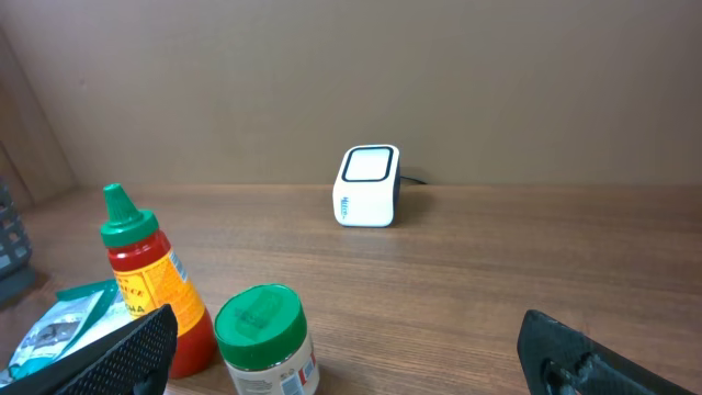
What is the depth value of point (92,357), in metres? A rough figure will do. Number only. 0.07
Looking at this photo, what's the depth of point (360,260), in metres? A rough figure will do. Number only. 0.45
How do point (372,143) and point (292,286) compare, which is closer to the camera? point (292,286)
Estimate depth: point (588,102). Answer in metres. A rough figure will do. Number only. 0.50
point (491,254) or point (59,80) nearer to camera point (491,254)
